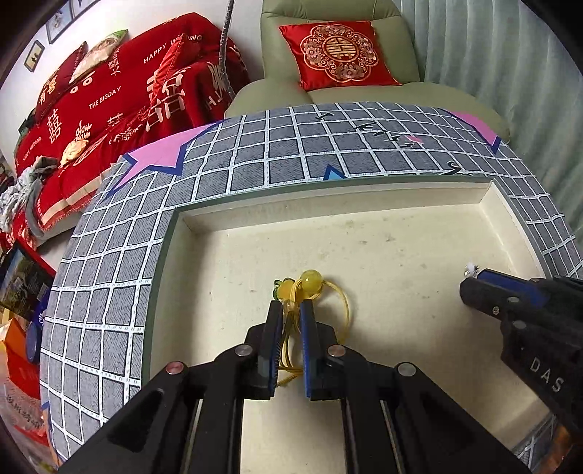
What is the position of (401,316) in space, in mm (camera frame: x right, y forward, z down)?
(68, 127, 43)

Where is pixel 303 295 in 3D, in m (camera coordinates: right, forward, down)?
(0.006, 0.135, 0.028)

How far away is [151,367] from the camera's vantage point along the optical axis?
0.096m

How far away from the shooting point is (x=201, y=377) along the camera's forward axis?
63 mm

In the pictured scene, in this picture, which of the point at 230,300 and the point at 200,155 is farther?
the point at 200,155

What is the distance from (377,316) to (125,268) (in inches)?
8.81

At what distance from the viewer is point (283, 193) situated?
158 mm

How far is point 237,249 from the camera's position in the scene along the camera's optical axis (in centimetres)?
16.7

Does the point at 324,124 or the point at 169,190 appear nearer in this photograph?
the point at 169,190

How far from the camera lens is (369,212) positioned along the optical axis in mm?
175

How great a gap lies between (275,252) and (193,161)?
0.192 metres

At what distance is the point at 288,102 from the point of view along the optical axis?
510 millimetres

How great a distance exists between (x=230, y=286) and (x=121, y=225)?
0.586ft

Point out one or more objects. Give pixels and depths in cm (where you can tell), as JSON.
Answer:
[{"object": "cream tray", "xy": [364, 233], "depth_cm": 16.4}, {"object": "red cushion", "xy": [339, 55]}, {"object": "yellow bead bracelet", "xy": [310, 283]}, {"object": "red-covered sofa", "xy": [109, 98]}]

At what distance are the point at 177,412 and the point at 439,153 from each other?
1.092 feet

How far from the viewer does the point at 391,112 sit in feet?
0.965

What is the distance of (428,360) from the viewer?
10.8cm

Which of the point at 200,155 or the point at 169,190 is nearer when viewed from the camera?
the point at 169,190
